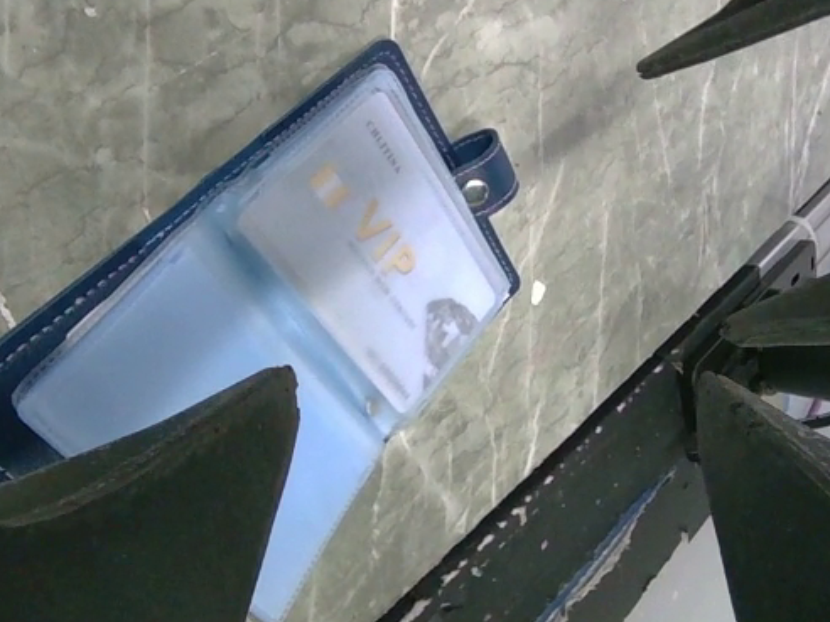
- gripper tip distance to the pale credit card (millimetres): 84
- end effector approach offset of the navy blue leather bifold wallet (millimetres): 55
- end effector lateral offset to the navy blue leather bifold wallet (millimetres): left: 51
